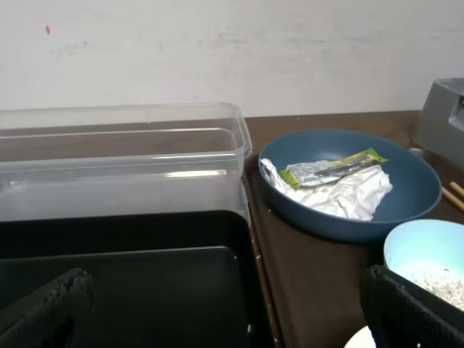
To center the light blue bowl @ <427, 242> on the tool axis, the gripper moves 190 mm to the right and 120 mm down.
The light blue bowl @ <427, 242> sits 281 mm from the gripper's fingertips.
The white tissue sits 297 mm from the gripper's fingertips.
